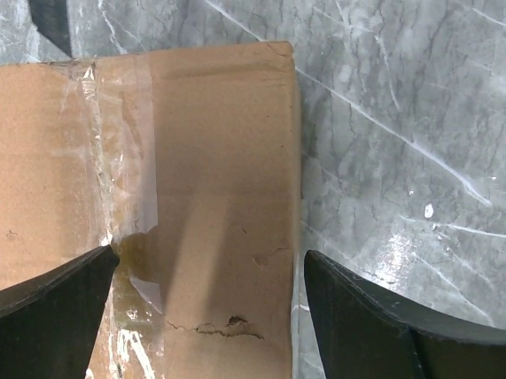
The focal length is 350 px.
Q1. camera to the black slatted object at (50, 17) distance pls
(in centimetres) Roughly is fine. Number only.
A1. 26

